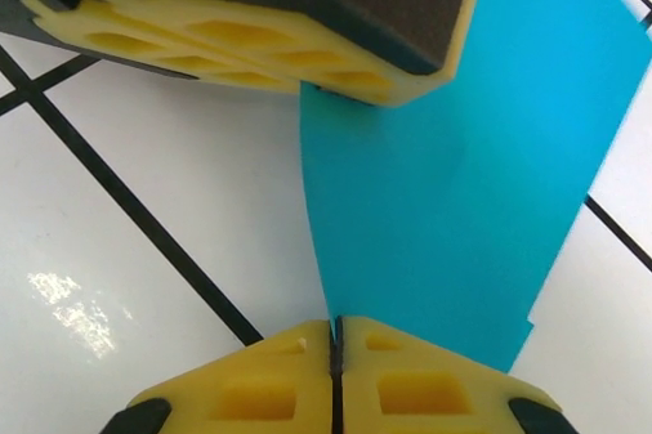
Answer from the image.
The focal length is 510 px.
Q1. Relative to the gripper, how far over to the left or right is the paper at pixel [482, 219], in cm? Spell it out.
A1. four centimetres to the right

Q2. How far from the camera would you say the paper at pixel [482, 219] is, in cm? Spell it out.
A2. fourteen centimetres

